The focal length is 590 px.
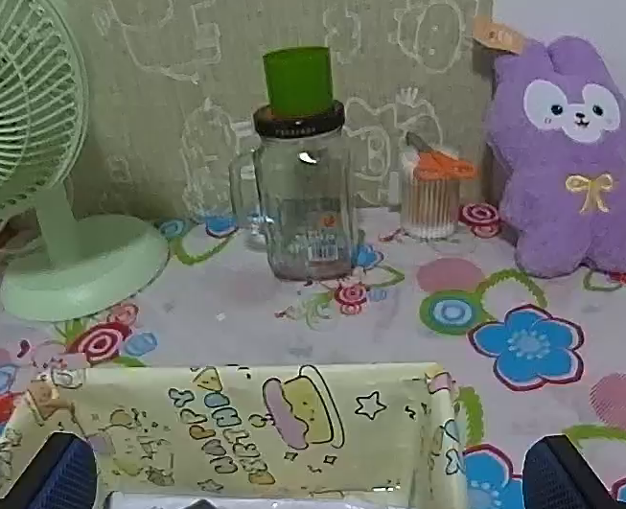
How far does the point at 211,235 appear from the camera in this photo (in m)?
0.582

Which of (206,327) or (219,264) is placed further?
(219,264)

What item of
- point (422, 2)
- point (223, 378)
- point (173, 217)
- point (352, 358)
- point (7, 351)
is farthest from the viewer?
point (173, 217)

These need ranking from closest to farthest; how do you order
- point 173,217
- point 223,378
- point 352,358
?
point 223,378, point 352,358, point 173,217

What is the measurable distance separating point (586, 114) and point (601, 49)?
118 millimetres

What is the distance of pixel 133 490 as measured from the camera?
29.1 centimetres

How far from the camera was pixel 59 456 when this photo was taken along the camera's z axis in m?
0.099

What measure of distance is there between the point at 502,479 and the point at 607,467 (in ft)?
0.210

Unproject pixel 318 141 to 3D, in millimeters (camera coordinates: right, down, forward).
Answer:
(4, -84, 434)

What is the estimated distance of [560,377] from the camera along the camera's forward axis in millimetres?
361

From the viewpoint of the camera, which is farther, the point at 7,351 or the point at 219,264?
the point at 219,264

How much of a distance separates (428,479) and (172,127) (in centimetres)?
46.6

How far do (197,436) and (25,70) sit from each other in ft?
0.852

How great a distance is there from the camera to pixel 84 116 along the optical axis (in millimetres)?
387

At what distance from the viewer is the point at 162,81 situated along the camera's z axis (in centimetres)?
55.8

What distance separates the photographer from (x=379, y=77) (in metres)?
0.545

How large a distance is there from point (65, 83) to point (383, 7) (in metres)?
0.297

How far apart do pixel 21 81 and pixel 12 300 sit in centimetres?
23.3

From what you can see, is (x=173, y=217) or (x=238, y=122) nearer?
(x=238, y=122)

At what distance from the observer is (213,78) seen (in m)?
0.556

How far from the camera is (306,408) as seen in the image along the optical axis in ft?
0.837

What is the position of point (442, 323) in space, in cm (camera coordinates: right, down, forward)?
(9.5, 5.0, 42.4)

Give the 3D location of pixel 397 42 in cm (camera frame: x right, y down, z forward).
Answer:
(7.9, -20.0, 52.8)
